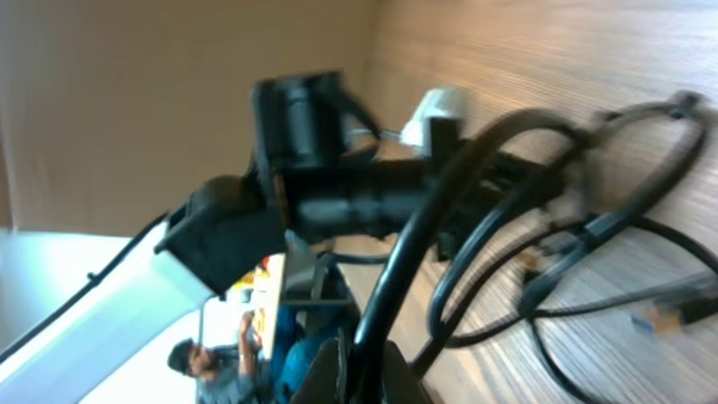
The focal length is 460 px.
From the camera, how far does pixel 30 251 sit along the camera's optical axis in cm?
238.5

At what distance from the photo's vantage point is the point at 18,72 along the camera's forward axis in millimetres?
745

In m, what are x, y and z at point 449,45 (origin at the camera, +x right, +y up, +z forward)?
(0.112, 0.194, 0.558)

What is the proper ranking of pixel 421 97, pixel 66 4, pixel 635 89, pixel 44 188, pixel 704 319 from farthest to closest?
pixel 44 188 → pixel 66 4 → pixel 421 97 → pixel 635 89 → pixel 704 319

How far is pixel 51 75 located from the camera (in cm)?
75.6

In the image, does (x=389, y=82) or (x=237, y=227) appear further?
(x=389, y=82)

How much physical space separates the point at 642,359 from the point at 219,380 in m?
2.56

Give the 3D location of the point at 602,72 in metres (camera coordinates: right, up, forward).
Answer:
(0.185, 0.099, 0.341)

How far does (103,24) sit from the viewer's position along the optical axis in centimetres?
73.8

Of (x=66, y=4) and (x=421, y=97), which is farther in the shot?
(x=66, y=4)

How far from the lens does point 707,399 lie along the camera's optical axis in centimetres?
26.2

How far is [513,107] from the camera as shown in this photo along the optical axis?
437 millimetres

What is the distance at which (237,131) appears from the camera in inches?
33.68

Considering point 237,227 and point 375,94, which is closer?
point 237,227

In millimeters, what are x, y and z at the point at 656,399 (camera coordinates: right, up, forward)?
(191, -126, 290)

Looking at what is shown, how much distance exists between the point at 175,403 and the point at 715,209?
3047 mm

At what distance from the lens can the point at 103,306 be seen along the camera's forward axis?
29.6 cm

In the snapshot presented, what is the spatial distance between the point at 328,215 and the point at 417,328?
13.42 inches

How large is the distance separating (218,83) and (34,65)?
293 mm

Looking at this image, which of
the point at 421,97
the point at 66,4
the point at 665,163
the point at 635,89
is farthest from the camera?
the point at 66,4

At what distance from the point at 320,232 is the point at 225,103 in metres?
0.59

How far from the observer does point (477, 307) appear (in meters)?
0.48

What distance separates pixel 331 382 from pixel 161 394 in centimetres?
307.5
